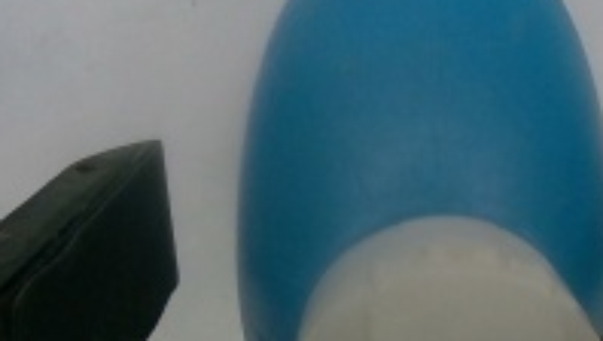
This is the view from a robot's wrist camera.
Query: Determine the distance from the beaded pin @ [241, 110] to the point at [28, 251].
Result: No beaded pin in view, so I can't say.
Query: Camera-to-blue bottle @ [427, 129] range?
Result: It's 0.067 meters away.
Query: How much distance separates the camera from the point at [497, 321]?
Result: Roughly 0.059 meters from the viewpoint.
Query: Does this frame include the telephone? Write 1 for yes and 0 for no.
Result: 0
